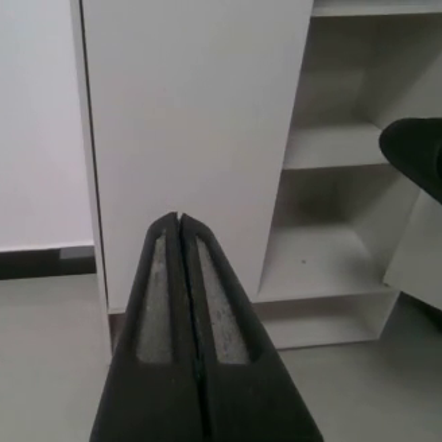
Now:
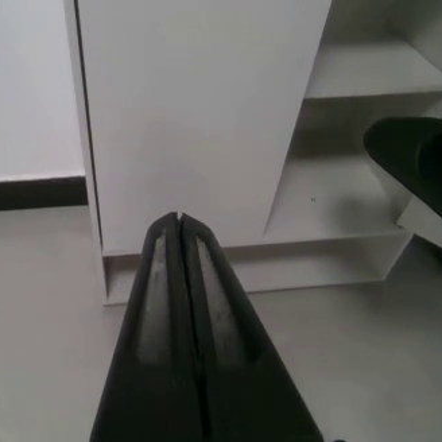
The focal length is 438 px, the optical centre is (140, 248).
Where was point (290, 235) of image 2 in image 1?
[283, 293]
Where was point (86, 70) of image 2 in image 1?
[97, 147]
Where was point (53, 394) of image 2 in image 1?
out of view
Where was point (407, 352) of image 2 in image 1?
[406, 408]
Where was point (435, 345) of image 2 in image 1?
[434, 401]
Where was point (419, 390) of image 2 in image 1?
out of view
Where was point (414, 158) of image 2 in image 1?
moved
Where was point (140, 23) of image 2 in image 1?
[141, 109]
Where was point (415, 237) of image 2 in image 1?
[402, 295]
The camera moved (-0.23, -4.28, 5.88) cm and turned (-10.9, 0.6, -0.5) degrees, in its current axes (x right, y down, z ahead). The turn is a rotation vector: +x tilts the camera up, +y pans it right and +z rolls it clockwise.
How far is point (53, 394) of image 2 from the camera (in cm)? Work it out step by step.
Match in image 1: out of view, so can't triangulate
Estimated depth ≈ 69.7 cm
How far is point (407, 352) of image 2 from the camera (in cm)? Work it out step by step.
Match in image 1: (406, 408)
Lens distortion: too large to triangulate
Estimated depth ≈ 75.4 cm
